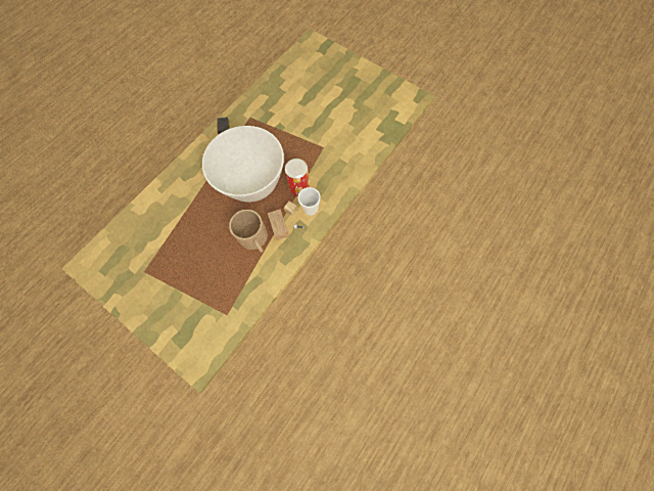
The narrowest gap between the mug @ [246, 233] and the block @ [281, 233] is 0.020 metres.
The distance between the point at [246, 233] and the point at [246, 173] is 0.215 metres.
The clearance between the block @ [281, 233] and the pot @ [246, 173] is 0.057 metres.
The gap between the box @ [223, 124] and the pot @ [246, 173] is 0.086 metres.
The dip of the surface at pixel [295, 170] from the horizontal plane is 1 deg.
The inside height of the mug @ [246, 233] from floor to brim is 0.090 metres.
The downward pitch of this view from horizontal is 71 deg.
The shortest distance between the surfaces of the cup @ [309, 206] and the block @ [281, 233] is 0.063 metres.
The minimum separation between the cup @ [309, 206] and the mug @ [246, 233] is 0.121 metres.
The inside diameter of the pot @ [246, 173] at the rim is 0.237 metres.
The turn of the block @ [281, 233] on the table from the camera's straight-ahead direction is 18 deg.
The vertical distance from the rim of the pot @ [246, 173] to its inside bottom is 0.100 metres.
